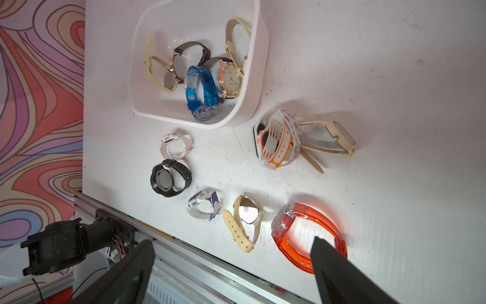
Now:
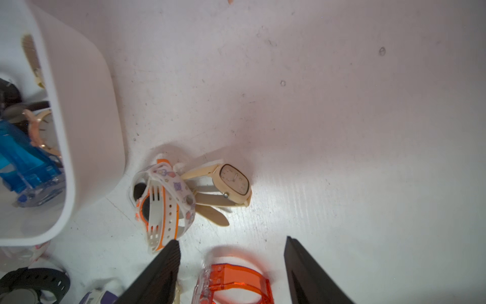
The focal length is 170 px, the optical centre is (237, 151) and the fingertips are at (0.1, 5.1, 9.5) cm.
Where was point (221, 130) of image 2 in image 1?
[340, 97]
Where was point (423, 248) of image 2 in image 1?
out of view
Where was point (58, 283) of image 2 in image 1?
[187, 177]
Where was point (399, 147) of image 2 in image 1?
out of view
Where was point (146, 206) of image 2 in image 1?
[265, 136]
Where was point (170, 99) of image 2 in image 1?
[303, 68]
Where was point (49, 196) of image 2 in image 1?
[207, 117]
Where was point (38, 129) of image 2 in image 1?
[222, 72]
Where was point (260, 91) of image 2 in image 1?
[390, 67]
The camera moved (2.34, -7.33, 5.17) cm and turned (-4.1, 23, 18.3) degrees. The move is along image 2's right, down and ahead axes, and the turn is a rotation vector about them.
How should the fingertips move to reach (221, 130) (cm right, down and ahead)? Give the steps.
Match in image 1: (340, 97)
Lens distortion: small
With the camera's turn undone = (340, 97) rotated by (4.1, -23, -18.3) degrees = (243, 74)
Shift in y = 74 - 130 = -56 px
Pixels from centre = 74 - 151 = -77 px
Depth = (focal length * move down - pixels from centre * move ahead) / shift = (170 * (-7.33) - (-77) * 5.17) / (-56) = (-1246.1 - (-398.09)) / (-56) = -848.01 / (-56) = 15.1 cm
Right of the camera: about -1.4 cm
Down from the camera: about -1.7 cm
From the fingertips = (right, down, depth) - fingertips = (-1.4, -1.7, 15.1) - (0.1, 5.1, 9.5) = (-1.5, -6.8, 5.6) cm
Would the fingertips close on that exact spot? no
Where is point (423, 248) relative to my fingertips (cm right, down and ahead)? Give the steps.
Match in image 1: out of view, so can't triangulate
Estimated depth: about 15.5 cm
Right of the camera: about 17.0 cm
Down from the camera: about 8.2 cm
From the fingertips = (right, down, depth) - fingertips = (17.0, 8.2, 15.5) - (0.1, 5.1, 9.5) = (16.9, 3.1, 6.0) cm
Would the fingertips close on that exact spot? no
